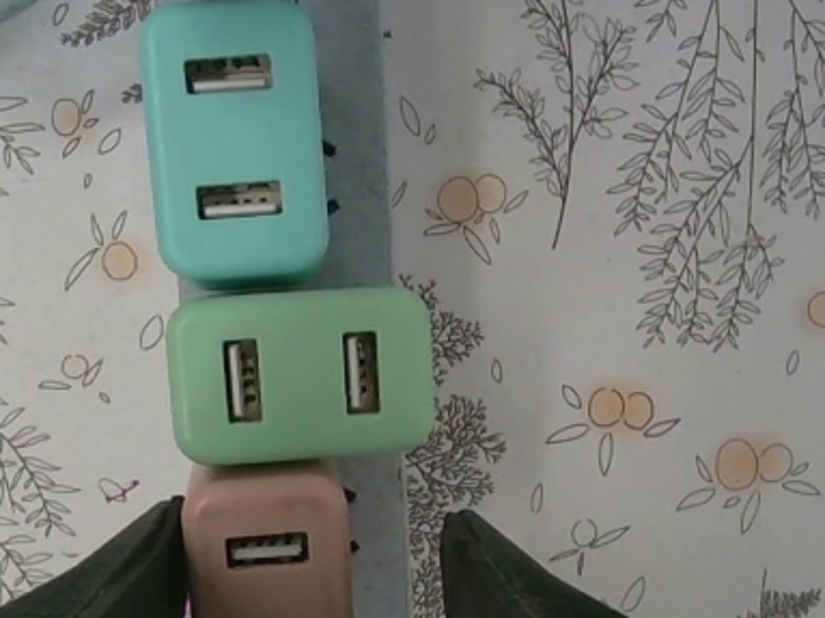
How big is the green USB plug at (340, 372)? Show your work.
Physical size ~ 3.9 cm
Opposite edges: (172, 385), (432, 366)
Apparent size = sqrt((432 - 172)**2 + (385 - 366)**2) = 261 px
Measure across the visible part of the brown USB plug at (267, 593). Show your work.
Physical size ~ 2.5 cm
Opposite edges: (193, 597), (350, 589)
Apparent size = sqrt((350 - 193)**2 + (597 - 589)**2) = 157 px
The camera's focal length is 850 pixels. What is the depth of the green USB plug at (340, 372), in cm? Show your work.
Depth = focal length * physical size / apparent size = 850 * 3.9 / 261 = 12.7 cm
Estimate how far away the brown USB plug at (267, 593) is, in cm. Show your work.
Depth = focal length * physical size / apparent size = 850 * 2.5 / 157 = 13.5 cm
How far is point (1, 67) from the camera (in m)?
0.189
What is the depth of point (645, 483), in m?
0.209
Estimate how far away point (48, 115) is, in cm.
19.0
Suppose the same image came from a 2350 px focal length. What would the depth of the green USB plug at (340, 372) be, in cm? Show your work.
Depth = focal length * physical size / apparent size = 2350 * 3.9 / 261 = 35.1 cm
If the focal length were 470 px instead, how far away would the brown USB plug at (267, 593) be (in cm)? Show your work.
Depth = focal length * physical size / apparent size = 470 * 2.5 / 157 = 7.5 cm
